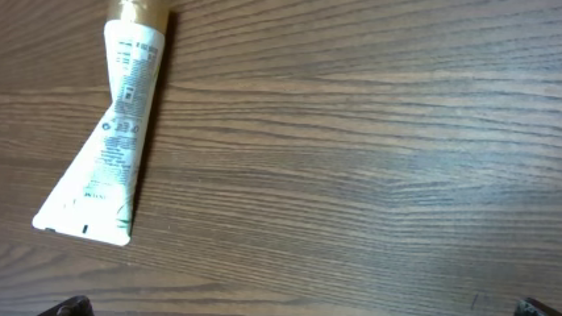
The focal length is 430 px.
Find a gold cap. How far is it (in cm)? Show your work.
Position in the image: (136, 7)
Opposite edges: (109, 2), (168, 16)
Span in pixels = √((168 - 109)² + (16 - 2)²) = 61 px
Physical span ≈ 4.7 cm
Distance from the camera = focal length × physical span / span in pixels = 430 × 4.7 / 61 = 33.1 cm
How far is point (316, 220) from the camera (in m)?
0.31
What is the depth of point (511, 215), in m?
0.26
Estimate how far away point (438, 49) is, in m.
0.28
